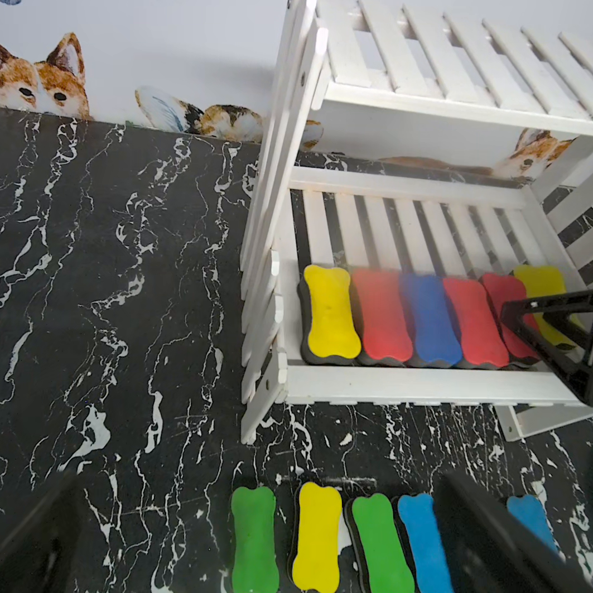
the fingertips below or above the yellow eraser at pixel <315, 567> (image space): Above.
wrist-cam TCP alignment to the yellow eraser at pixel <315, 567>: Right: 4.3 centimeters, down: 23.9 centimeters.
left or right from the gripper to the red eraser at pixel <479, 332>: Right.
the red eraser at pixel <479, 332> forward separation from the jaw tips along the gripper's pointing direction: 16.9 centimeters.
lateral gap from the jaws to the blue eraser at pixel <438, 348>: Right: 12.6 centimeters.
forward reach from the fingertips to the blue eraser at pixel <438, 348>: 15.5 centimeters.
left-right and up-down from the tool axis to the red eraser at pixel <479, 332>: Right: 16.2 centimeters, down: 7.1 centimeters.
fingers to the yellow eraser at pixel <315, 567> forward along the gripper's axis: 10.7 centimeters.
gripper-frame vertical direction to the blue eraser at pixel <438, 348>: Down.
